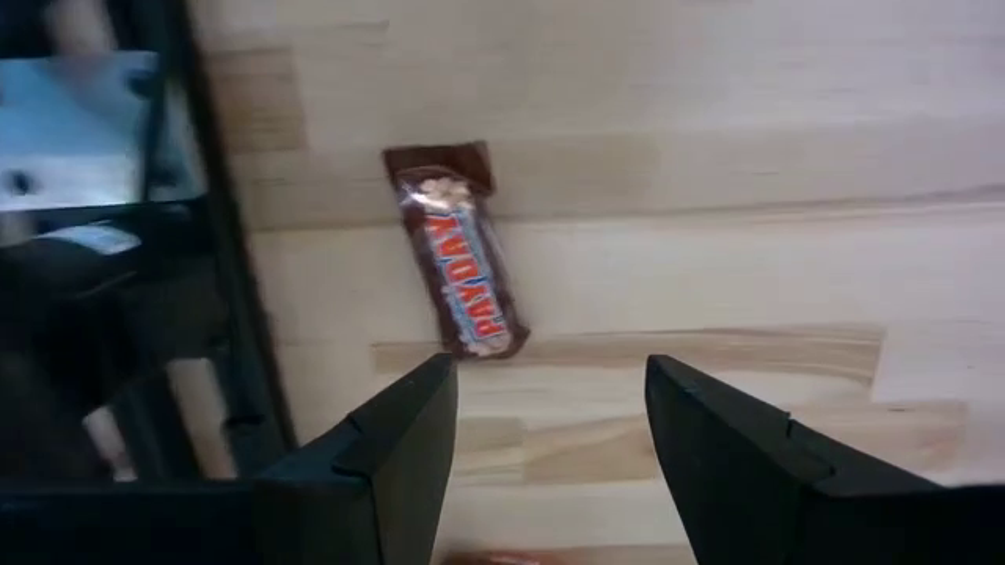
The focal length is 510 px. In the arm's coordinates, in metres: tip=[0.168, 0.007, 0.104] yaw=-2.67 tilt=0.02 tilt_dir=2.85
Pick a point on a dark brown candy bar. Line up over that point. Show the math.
Dark brown candy bar: at (457, 250)
Spot straight below the gripper: (527, 235)
Offset right in the image ~ -0.029 m
Offset up in the image ~ 0.001 m
Image right, in the arm's axes = (cos(yaw), sin(yaw)) = (cos(-2.67), sin(-2.67)) = (-0.891, -0.454)
Image up, in the arm's axes = (-sin(yaw), cos(yaw)) = (0.454, -0.891)
Move = offset right * image right + offset up * image up = -0.029 * (-0.891, -0.454) + 0.001 * (0.454, -0.891) = (0.026, 0.012) m
New position = tip + move = (0.168, 0.007) + (0.026, 0.012) = (0.194, 0.019) m
Length of the move = sqrt(0.026**2 + 0.012**2) = 0.029 m
Lined up to begin with (within 0.02 m)? 0.029 >= 0.02, so no
